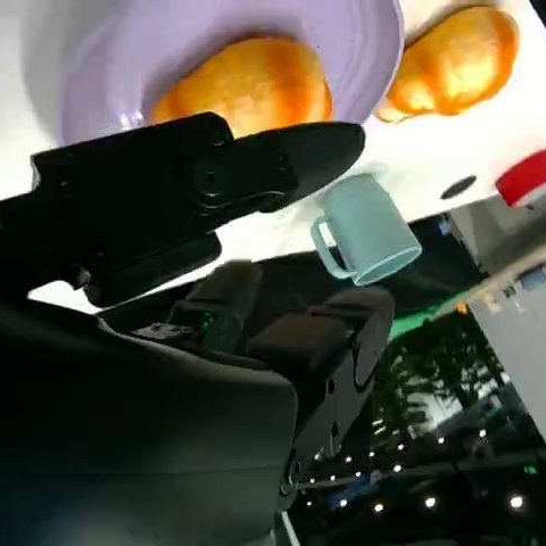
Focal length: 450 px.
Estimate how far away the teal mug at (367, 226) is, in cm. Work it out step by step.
True span ≈ 9.4 cm
Edges: (320, 257), (397, 208)
Span in pixels = √((397 − 320)² + (257 − 208)²) = 91 px
Distance = focal length × true span ÷ span in pixels = 450 × 9.4 ÷ 91 = 46.5 cm
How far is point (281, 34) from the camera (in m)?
0.237
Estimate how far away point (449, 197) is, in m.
0.669
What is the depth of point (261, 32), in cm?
22.9
